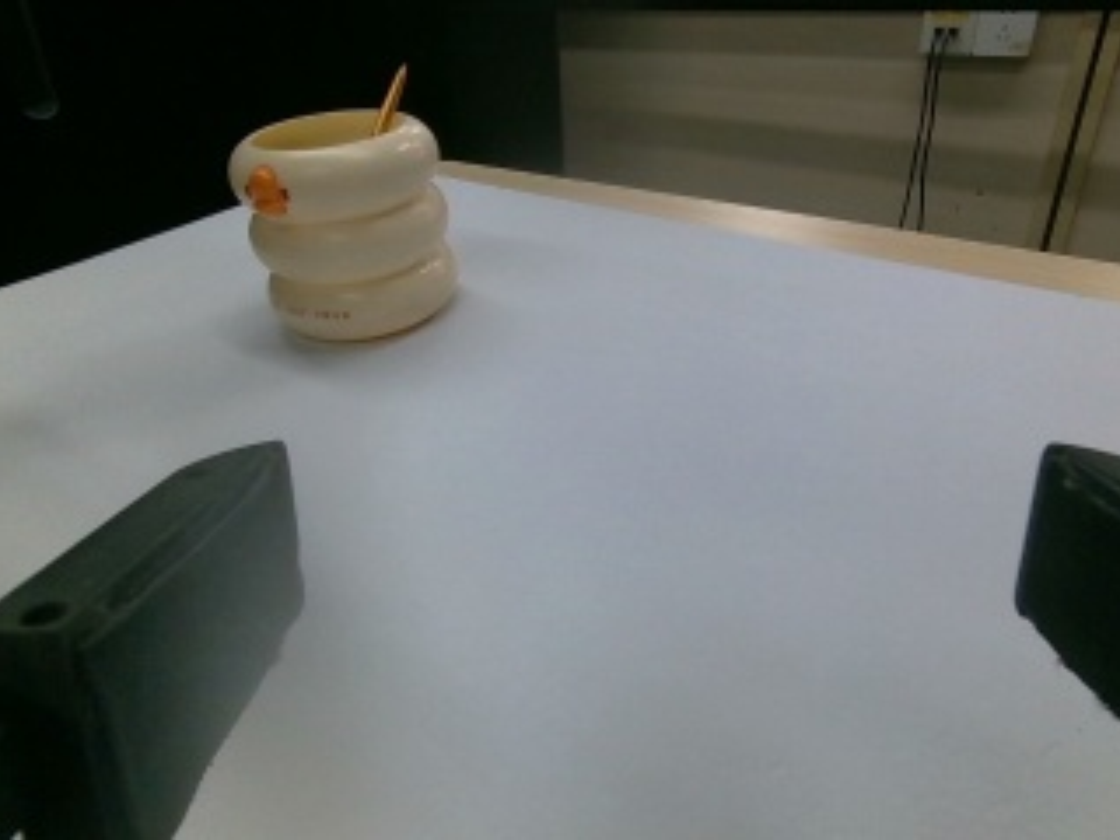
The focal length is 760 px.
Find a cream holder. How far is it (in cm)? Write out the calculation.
Pixel: (337, 187)
Edge pixels: (254, 241), (444, 209)
Size in pixels = √((444 - 254)² + (241 - 209)²) = 193 px
Real size ≈ 9.4 cm
Distance = focal length · real size / size in pixels = 760 · 9.4 / 193 = 37.0 cm
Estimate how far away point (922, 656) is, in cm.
21.4
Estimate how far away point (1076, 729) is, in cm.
19.2
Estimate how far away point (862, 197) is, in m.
1.486
